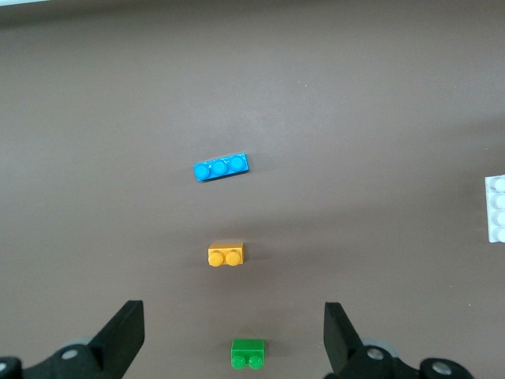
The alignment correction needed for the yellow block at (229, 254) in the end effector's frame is 3.7 cm to the left and 8.3 cm down.
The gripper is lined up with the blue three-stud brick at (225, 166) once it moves 4.2 cm to the left and 7.6 cm up.
